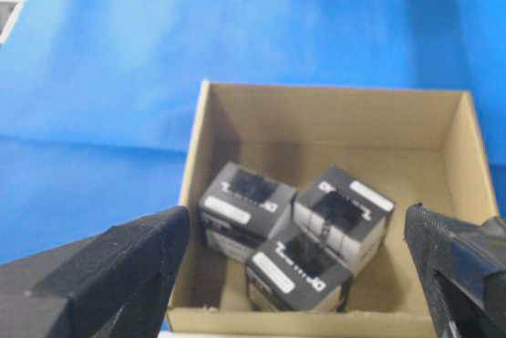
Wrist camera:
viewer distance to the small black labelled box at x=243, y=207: 0.423 meters
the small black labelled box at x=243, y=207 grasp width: 0.061 meters
